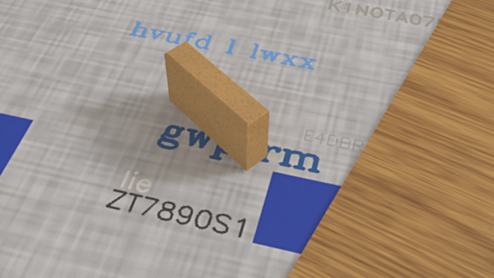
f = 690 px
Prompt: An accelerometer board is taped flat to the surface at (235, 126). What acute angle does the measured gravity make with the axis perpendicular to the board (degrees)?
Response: 90

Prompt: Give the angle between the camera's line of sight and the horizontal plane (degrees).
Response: 51

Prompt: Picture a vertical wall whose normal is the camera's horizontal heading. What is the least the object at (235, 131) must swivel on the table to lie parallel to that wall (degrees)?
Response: 48

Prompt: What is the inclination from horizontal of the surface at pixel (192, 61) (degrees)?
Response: 0

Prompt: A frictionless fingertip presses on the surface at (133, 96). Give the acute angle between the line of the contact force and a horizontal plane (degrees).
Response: 90

